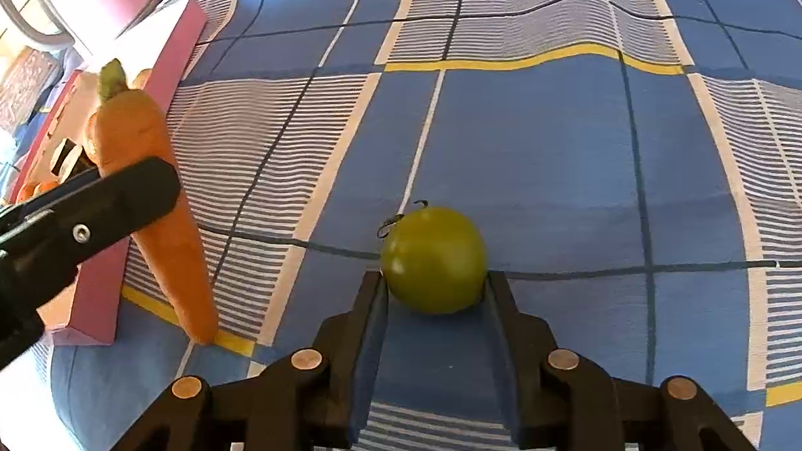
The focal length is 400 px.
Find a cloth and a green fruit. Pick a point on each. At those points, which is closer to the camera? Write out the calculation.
Cloth: pixel (690, 118), depth ≈ 15.2 cm
Green fruit: pixel (433, 257), depth ≈ 11.3 cm
Compare the depths: 11.3 < 15.2
Closer to the camera: green fruit
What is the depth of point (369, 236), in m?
0.154
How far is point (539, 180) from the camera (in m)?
0.152
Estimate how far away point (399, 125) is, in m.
0.187
